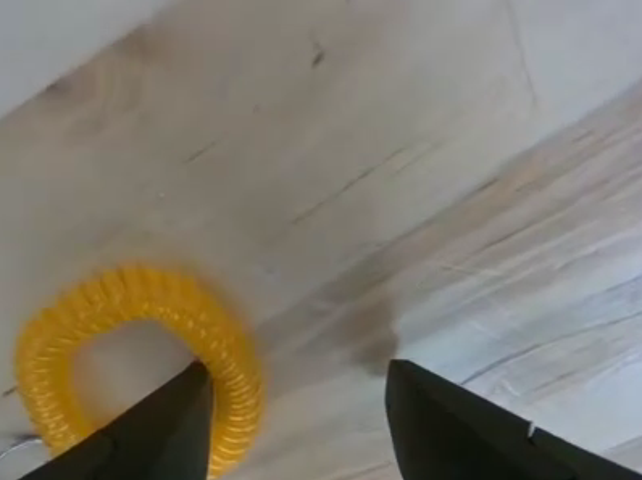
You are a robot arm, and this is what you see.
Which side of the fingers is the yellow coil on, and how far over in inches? Left: 1.2 inches.
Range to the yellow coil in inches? 3.6 inches.
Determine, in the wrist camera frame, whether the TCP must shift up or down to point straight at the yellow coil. Up.
